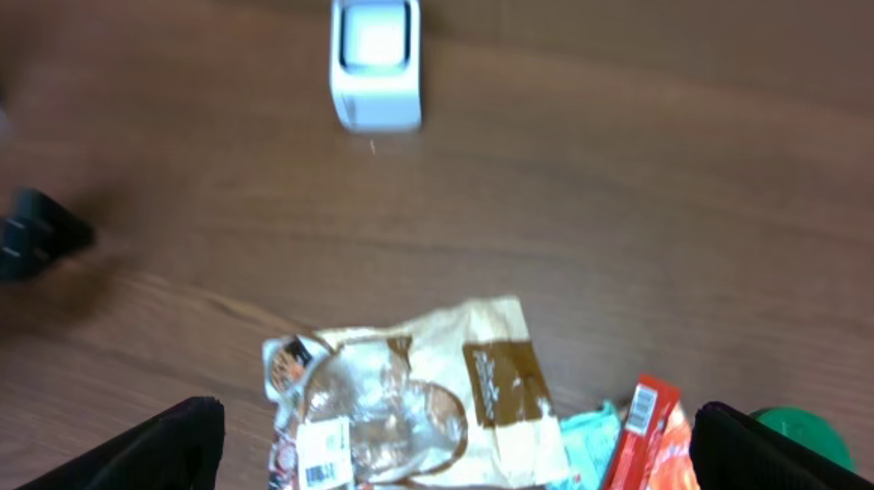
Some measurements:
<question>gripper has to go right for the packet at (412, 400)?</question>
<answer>no</answer>
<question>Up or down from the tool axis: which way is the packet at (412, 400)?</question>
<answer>down</answer>
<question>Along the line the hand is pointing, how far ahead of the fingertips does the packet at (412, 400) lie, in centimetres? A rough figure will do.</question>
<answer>about 23cm</answer>
